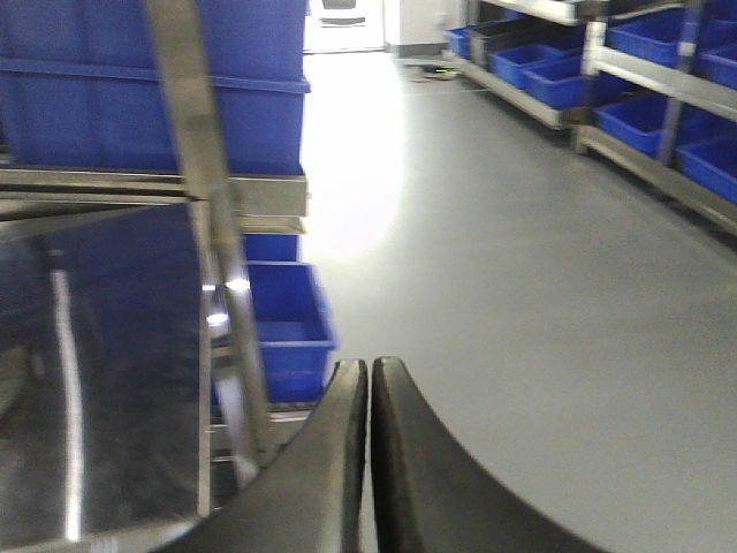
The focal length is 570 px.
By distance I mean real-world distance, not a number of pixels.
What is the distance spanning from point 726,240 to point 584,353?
1061 mm

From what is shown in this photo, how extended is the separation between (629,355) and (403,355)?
707 mm

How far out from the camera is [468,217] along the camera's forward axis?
2.65m

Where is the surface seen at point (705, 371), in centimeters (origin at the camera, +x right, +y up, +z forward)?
(101.7, -34.3, 172.6)

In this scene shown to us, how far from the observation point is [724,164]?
96.80 inches

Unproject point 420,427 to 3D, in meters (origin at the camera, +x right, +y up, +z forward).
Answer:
(0.008, -0.026, 0.088)

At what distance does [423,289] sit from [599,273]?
0.69 m

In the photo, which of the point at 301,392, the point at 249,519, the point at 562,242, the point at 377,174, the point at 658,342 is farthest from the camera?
the point at 377,174

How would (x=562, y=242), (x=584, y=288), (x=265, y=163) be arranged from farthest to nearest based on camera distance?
(x=562, y=242) → (x=584, y=288) → (x=265, y=163)

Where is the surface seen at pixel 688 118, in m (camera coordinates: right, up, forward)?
(1.459, 0.636, 2.608)

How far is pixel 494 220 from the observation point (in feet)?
8.55

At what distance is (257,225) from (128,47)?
1.059 feet

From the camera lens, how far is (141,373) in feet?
1.72

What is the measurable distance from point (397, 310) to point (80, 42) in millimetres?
1415

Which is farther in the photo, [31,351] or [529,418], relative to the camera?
[529,418]

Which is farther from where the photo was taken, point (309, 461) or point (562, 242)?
point (562, 242)

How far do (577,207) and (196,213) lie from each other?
2.24 metres

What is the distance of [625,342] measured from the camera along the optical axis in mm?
1854

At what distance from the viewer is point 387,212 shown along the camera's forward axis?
8.863 ft

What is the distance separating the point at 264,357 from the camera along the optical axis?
115.0 cm

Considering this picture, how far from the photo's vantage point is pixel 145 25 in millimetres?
823

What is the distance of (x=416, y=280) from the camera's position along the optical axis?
220.0 centimetres

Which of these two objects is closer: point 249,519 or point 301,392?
point 249,519
